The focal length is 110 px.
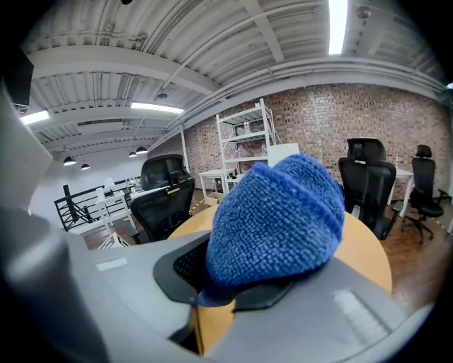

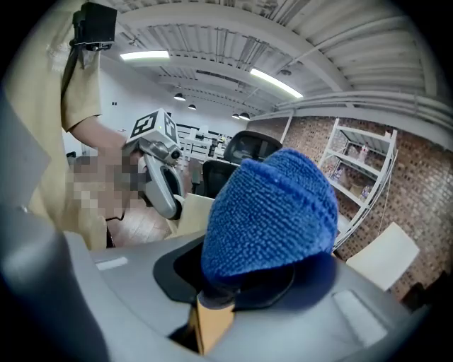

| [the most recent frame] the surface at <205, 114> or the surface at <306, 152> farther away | The surface at <205, 114>. |
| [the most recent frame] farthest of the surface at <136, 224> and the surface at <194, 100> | The surface at <194, 100>. |
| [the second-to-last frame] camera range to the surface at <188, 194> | 3 ft. |
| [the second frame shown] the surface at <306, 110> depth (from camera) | 8 ft. |
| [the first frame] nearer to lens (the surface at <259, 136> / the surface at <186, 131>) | The surface at <259, 136>. |
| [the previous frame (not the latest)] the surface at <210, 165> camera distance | 11 ft. |
